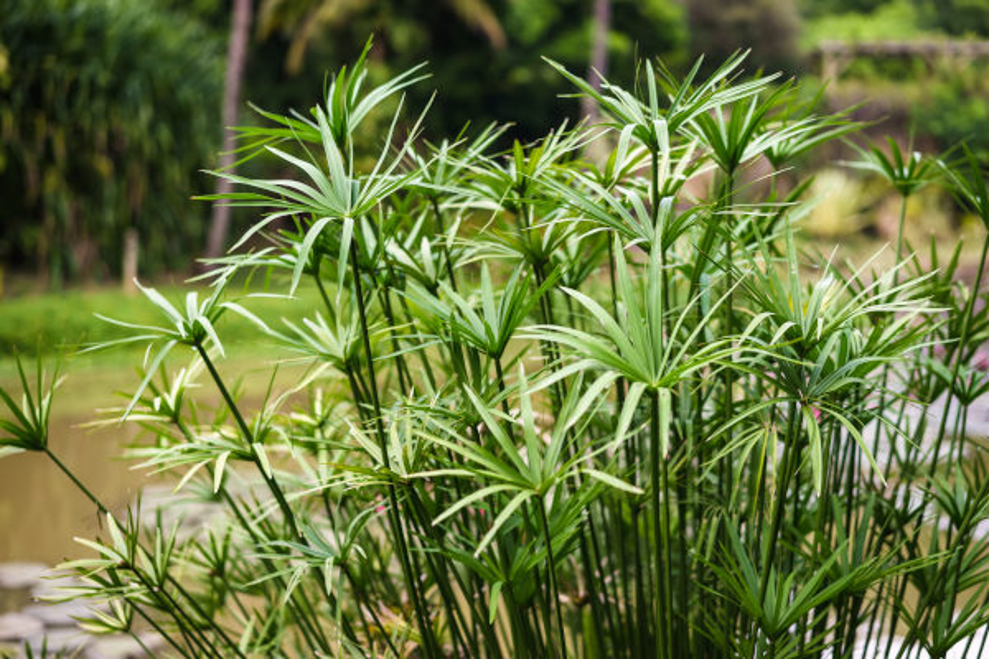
How far away does the green plant stem at x=780, y=500 sit from the point where this was shot, in meters? 1.92 meters.
